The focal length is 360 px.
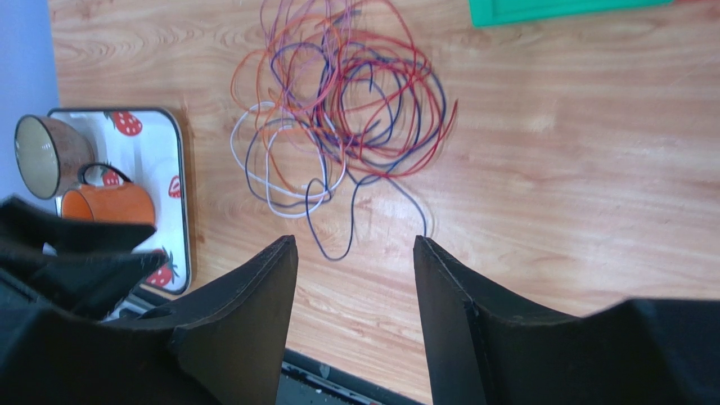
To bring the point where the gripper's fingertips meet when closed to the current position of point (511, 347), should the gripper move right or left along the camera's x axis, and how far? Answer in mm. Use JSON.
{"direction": "right", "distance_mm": 24}

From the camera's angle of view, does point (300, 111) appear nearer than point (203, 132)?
Yes

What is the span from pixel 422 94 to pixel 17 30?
70.0cm

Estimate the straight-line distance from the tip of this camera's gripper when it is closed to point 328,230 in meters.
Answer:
0.25

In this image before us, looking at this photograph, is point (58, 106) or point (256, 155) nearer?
point (256, 155)

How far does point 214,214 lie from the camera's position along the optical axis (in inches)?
19.01

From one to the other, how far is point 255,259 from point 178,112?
44.5 cm

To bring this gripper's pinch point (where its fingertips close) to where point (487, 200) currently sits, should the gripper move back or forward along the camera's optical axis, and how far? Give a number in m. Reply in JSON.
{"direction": "forward", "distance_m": 0.168}

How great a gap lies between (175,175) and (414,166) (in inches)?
13.68

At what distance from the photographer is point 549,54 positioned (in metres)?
0.28

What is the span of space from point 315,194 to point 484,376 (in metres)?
0.34

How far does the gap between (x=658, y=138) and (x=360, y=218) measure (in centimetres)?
25.3

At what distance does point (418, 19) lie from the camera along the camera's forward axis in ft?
1.05

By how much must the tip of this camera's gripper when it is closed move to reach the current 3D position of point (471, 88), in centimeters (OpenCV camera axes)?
(10.0, -11.3, 15.9)

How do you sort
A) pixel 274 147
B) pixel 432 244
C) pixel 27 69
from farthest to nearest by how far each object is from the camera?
pixel 27 69
pixel 274 147
pixel 432 244

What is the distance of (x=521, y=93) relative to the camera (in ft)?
0.96

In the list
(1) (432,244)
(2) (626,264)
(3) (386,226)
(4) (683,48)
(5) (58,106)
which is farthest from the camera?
(5) (58,106)

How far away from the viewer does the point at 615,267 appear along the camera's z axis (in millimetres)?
280

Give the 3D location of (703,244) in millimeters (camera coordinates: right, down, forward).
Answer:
(246, 31, 254)

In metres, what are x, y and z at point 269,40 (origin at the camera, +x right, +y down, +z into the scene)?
(-0.094, -0.177, 0.396)

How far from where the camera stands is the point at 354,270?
394 millimetres

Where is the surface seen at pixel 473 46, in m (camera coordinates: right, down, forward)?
(0.099, -0.130, 0.302)

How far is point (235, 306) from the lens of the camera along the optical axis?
0.08 meters

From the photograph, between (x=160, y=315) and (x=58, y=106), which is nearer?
(x=160, y=315)

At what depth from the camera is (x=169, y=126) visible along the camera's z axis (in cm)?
48.4

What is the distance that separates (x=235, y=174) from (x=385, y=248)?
8.39 inches

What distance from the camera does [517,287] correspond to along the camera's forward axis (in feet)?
1.04
